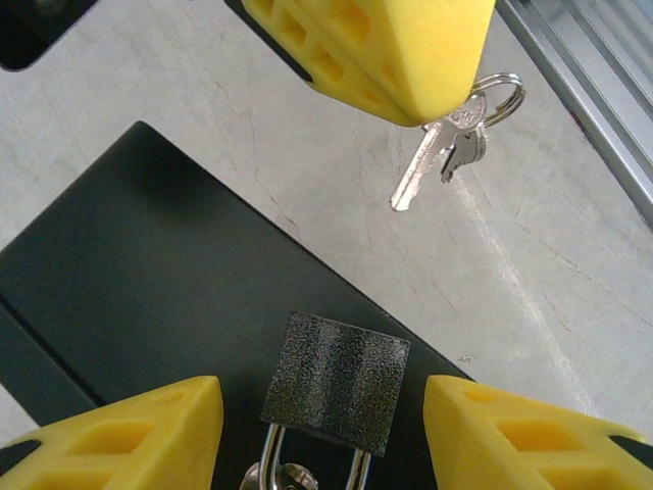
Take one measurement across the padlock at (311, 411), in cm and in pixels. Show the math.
Actual size ≈ 2.9 cm
Edges: (267, 398), (389, 434)
Apparent size = √((389 − 267)² + (434 − 398)²) = 127 px
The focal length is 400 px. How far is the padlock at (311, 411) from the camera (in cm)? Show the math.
Depth = focal length × actual size / apparent size = 400 × 2.9 / 127 = 9.1 cm
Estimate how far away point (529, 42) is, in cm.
33.3
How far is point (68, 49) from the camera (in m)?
0.36
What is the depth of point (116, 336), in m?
0.12
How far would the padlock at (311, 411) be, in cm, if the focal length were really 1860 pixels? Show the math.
Depth = focal length × actual size / apparent size = 1860 × 2.9 / 127 = 42.5 cm
